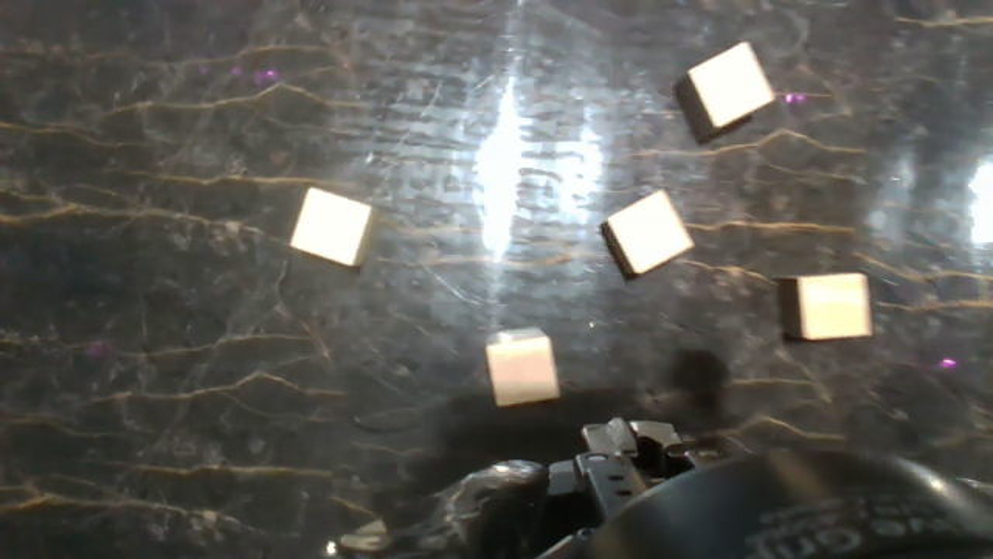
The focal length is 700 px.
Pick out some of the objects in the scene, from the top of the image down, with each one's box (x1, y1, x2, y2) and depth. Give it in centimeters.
1. wooden cube: [676, 42, 776, 141], 33.4 cm
2. wooden cube: [290, 188, 374, 266], 33.0 cm
3. wooden cube: [604, 191, 694, 275], 33.2 cm
4. wooden cube: [779, 273, 872, 340], 33.4 cm
5. wooden cube: [486, 328, 560, 407], 33.3 cm

